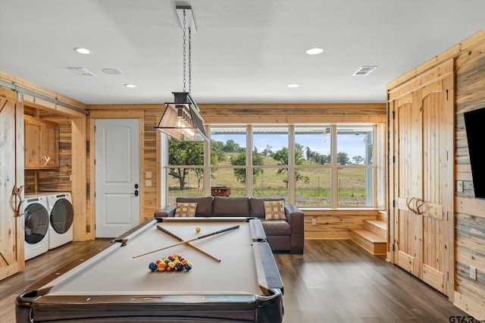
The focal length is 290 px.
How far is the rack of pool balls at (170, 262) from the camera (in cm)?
172.7
